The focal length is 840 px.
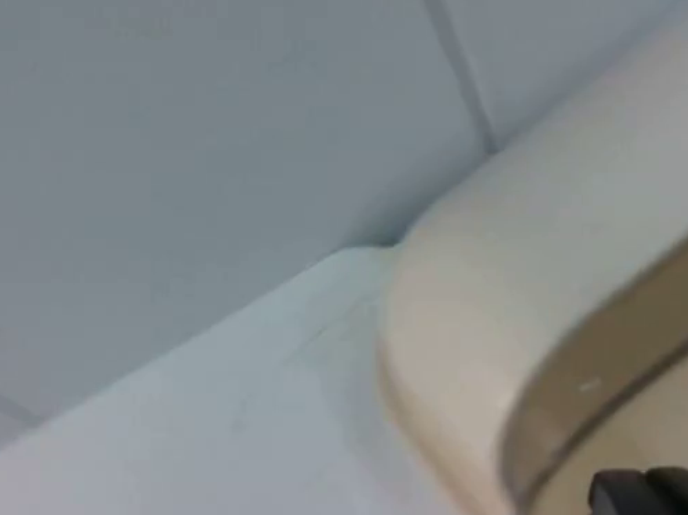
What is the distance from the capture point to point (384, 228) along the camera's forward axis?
619mm

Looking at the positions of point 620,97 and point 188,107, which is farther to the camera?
point 188,107

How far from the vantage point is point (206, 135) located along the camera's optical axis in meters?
0.497

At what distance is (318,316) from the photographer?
592 mm

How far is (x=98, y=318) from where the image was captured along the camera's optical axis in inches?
22.14

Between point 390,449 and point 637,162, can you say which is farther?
point 390,449

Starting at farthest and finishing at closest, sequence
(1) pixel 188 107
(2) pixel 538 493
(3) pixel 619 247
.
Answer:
(1) pixel 188 107 → (2) pixel 538 493 → (3) pixel 619 247

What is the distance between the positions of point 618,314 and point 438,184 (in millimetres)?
374

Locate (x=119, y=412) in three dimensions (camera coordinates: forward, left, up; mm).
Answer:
(606, 163, -112)

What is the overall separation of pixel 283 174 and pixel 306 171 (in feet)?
0.050

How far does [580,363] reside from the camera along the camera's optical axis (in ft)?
0.820

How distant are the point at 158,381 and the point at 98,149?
0.668 feet

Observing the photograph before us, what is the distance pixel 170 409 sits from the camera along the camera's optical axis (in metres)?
0.592

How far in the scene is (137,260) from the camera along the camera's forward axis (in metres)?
0.540

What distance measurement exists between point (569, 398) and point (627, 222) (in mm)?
55

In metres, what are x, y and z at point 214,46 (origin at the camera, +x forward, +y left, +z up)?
(0.460, 0.069, 0.113)

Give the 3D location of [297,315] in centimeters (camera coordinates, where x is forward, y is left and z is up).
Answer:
(59.9, 3.3, -4.1)

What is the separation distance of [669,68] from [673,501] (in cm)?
20.4

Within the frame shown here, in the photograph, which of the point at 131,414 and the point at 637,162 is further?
the point at 131,414

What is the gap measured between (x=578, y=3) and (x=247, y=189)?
0.239m

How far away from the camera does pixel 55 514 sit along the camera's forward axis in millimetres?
578

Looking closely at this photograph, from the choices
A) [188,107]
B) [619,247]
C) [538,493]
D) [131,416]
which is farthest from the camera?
[131,416]

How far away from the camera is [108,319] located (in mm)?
567
